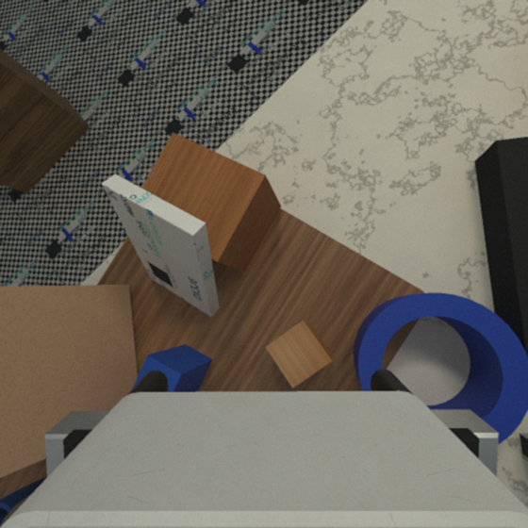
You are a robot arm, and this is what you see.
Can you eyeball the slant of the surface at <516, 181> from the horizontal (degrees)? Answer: 0°
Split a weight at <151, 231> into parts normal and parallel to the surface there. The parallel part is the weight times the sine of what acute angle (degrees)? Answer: 60°
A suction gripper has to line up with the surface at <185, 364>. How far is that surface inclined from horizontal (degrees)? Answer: 90°
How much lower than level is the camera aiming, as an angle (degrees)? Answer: 75°
